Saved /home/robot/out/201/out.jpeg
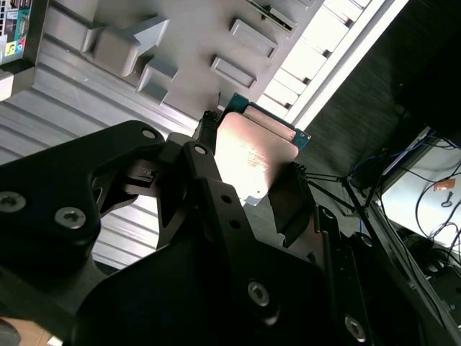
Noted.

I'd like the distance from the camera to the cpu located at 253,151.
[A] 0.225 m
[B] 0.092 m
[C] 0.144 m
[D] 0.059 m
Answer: [C] 0.144 m
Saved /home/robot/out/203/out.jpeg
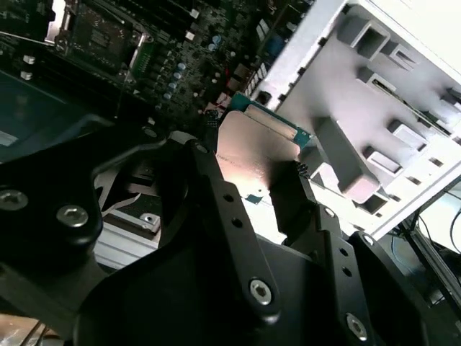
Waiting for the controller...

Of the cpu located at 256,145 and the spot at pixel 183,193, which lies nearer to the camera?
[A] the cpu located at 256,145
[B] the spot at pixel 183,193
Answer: [B] the spot at pixel 183,193
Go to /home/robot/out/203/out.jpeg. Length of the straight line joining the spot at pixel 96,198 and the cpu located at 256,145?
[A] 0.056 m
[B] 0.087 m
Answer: [B] 0.087 m
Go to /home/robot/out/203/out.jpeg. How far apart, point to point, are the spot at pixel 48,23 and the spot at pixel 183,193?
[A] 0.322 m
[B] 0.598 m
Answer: [A] 0.322 m
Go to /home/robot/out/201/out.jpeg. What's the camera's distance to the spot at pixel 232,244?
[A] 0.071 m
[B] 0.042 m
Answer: [A] 0.071 m
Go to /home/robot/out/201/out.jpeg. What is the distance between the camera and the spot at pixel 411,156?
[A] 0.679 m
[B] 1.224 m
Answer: [B] 1.224 m
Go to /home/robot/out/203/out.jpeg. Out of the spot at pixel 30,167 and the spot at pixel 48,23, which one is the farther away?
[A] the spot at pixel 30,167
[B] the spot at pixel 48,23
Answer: [B] the spot at pixel 48,23
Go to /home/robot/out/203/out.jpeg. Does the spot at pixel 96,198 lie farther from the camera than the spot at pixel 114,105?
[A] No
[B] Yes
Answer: [A] No
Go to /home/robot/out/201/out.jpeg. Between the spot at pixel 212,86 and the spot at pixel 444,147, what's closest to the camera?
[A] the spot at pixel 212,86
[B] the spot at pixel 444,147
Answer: [A] the spot at pixel 212,86
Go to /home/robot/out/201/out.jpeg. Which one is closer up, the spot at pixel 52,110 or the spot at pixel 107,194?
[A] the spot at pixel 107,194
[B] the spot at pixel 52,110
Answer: [A] the spot at pixel 107,194
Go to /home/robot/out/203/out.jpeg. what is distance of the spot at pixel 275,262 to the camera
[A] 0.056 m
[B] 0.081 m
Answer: [B] 0.081 m
